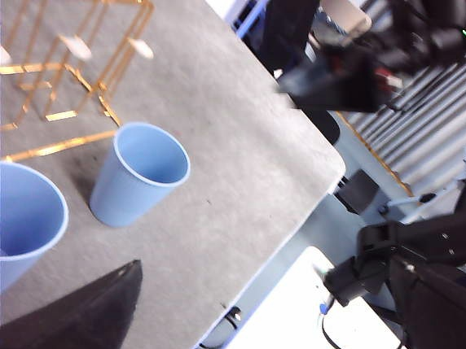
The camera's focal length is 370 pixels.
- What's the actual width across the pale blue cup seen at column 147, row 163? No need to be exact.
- 7 centimetres
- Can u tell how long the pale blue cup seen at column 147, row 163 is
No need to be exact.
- 12 centimetres
